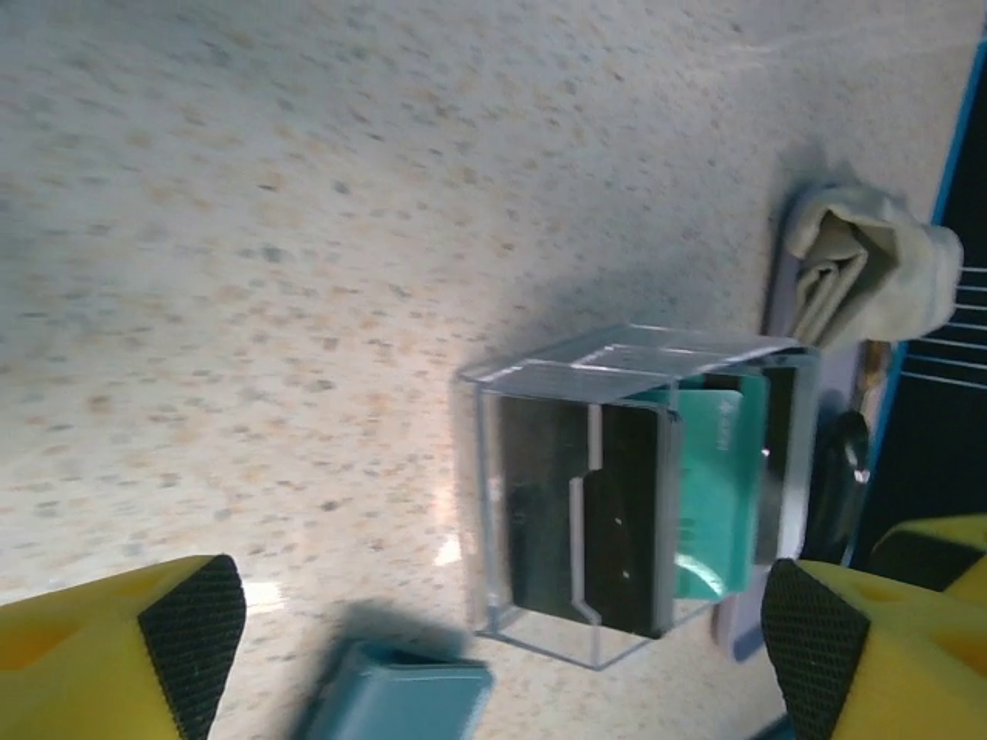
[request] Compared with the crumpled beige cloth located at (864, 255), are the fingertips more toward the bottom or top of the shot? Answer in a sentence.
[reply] The fingertips are closer to the bottom edge than the crumpled beige cloth located at (864, 255).
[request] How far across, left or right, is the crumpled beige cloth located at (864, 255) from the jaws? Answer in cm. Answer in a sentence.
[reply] It's 18.9cm to the right.
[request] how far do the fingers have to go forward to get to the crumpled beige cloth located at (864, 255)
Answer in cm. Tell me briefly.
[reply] Around 24.1cm to go.
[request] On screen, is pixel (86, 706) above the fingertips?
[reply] No.
